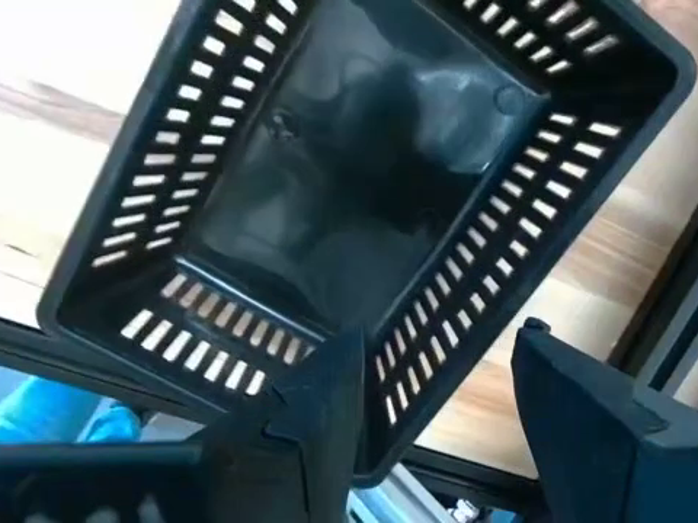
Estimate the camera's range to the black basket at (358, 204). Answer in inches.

7.1

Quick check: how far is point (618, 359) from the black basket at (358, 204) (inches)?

5.2

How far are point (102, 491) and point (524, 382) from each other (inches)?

3.1

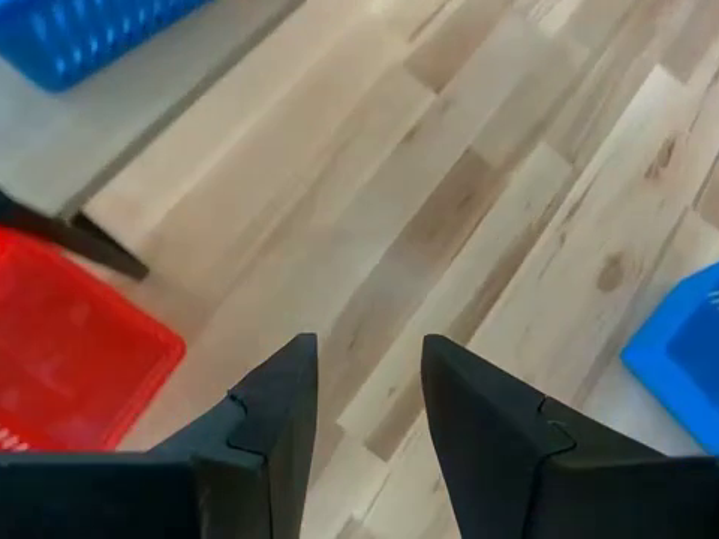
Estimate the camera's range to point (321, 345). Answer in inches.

13.4

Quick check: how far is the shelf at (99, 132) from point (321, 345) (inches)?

7.9

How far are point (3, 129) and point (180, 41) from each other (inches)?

3.1

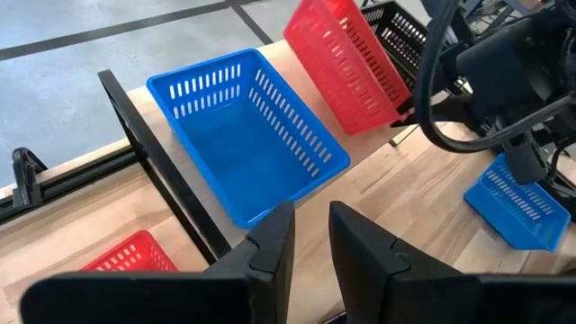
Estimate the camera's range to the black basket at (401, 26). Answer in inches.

16.6

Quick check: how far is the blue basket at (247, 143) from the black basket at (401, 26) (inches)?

11.8

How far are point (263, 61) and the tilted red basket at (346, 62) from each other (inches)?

3.3

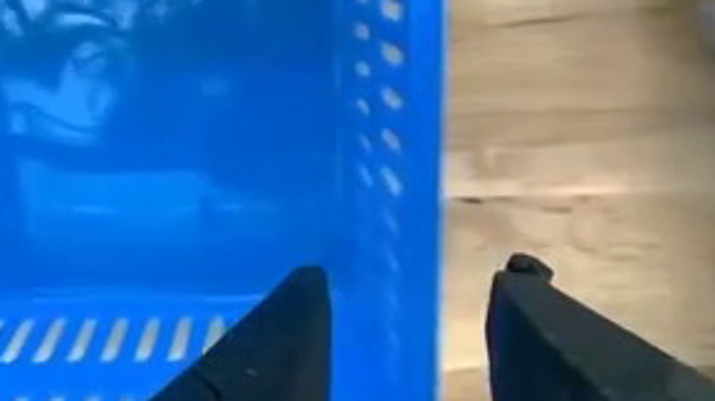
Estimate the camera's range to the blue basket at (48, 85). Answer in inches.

6.6

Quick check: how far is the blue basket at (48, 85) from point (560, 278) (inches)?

4.8

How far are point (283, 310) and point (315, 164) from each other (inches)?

3.5

